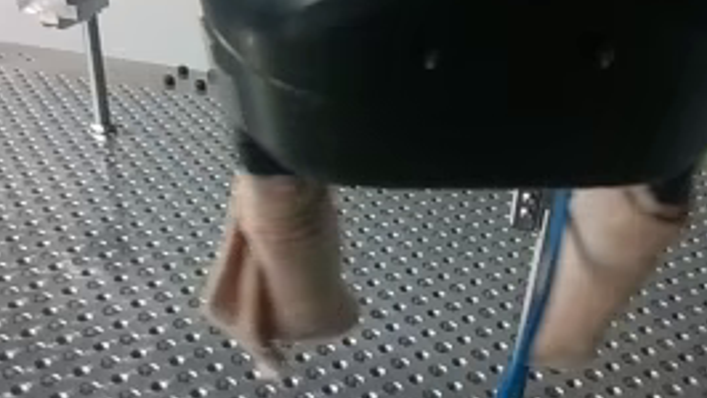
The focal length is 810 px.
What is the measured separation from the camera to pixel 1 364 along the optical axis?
0.40 m

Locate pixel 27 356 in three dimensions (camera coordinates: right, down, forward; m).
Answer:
(-0.162, 0.079, 0.409)

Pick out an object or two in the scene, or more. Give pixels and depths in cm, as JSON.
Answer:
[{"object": "post", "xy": [524, 210], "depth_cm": 33.2}]

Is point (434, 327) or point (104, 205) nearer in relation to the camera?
point (434, 327)

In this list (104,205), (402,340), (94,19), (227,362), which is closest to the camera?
(227,362)

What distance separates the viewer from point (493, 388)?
0.40m

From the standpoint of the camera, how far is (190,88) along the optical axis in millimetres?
742

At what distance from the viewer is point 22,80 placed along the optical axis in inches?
29.04

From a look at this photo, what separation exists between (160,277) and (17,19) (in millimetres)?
981

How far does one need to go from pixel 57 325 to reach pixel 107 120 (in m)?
0.25

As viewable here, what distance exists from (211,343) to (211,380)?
2.9 cm

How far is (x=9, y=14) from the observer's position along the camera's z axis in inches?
51.54

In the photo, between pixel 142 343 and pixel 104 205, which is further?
pixel 104 205

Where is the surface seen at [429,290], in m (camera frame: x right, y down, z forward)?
(0.045, 0.055, 0.479)

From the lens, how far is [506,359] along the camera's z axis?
42.3 centimetres

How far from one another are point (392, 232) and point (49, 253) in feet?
0.70

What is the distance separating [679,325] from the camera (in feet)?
1.51

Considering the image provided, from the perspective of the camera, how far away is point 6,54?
2.605ft
